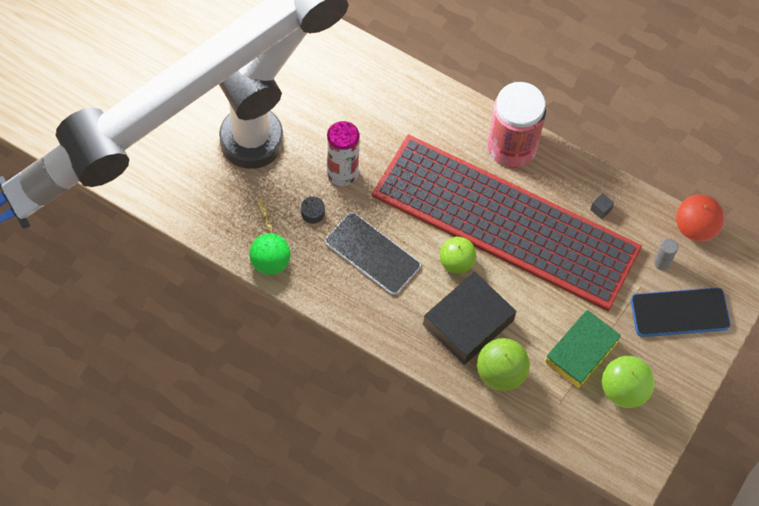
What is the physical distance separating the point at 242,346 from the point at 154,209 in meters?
0.94

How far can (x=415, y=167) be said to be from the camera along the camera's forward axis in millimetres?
2663

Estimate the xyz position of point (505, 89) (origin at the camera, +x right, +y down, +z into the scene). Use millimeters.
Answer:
(204, -264, 2581)

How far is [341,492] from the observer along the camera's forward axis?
339.3 centimetres

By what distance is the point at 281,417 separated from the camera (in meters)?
3.46

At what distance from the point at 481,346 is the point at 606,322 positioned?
0.689 feet

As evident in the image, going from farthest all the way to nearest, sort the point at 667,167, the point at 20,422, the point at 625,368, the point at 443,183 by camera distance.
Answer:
the point at 667,167 > the point at 20,422 > the point at 443,183 > the point at 625,368

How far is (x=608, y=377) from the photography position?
2.47 m

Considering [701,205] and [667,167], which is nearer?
[701,205]

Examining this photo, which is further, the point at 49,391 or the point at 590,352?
the point at 49,391

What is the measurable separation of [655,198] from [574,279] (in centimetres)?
21.8

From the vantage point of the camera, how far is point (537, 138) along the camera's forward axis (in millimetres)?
2624

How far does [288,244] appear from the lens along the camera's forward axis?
8.426 ft

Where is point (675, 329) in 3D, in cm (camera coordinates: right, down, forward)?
(47.4, 12.2, 256.0)

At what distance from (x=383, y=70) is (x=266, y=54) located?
0.36 m

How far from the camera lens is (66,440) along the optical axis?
3.42 metres

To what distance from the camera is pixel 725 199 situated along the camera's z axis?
3.72m
